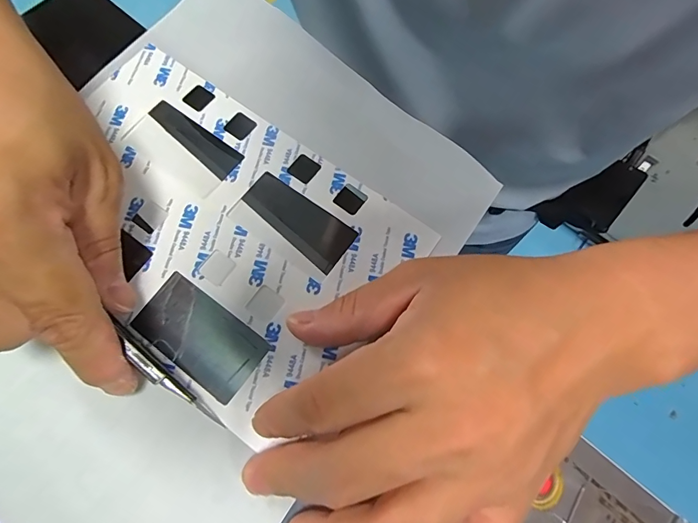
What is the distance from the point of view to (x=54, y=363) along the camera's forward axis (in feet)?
0.604

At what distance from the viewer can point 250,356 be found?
0.186 metres

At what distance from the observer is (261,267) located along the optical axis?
19.8 centimetres

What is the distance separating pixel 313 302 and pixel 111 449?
102 millimetres

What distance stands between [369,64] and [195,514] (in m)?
0.294

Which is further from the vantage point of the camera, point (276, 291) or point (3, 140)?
point (276, 291)

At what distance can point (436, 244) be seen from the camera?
7.95 inches

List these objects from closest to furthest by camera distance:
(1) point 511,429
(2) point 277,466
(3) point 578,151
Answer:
(1) point 511,429, (2) point 277,466, (3) point 578,151

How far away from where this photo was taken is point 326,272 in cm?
19.7

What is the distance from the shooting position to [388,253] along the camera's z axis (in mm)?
200

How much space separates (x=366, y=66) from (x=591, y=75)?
151 millimetres

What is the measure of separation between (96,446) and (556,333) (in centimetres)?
18.5

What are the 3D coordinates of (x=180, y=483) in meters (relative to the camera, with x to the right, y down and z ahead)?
(-0.068, 0.089, 0.170)

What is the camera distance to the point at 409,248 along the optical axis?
0.658 feet

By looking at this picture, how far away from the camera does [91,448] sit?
174 millimetres

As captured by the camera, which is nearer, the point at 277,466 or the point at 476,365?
the point at 476,365

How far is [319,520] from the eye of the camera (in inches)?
5.91

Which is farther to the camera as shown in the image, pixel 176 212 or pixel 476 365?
pixel 176 212

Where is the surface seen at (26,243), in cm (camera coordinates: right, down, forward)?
(-10.2, -0.6, 13.2)

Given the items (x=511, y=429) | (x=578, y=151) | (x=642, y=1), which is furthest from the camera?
(x=578, y=151)

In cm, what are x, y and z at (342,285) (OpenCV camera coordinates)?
(-0.3, 1.1, 19.5)

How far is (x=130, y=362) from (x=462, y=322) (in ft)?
0.422

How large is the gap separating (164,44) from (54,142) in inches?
5.10
